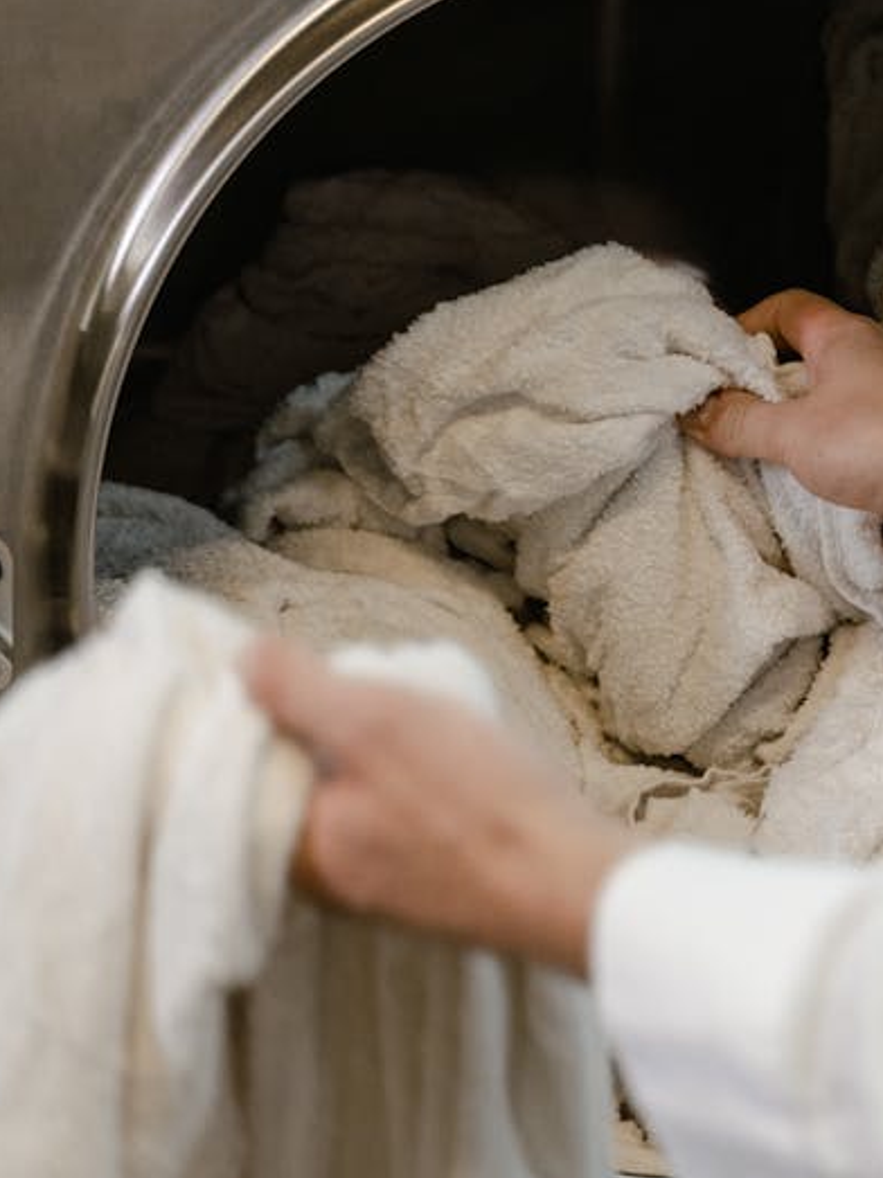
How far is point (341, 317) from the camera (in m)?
3.03
